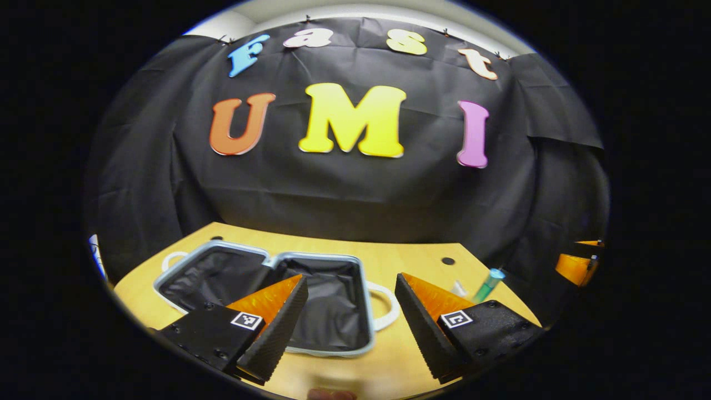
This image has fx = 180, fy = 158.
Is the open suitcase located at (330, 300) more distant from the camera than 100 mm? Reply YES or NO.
YES.
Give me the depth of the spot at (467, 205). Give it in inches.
22.3 in.
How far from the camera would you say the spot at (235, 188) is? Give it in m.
0.582 m.
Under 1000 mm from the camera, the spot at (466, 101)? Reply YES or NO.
YES.
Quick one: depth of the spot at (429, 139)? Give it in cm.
50.1 cm.
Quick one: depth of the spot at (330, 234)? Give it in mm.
622 mm.
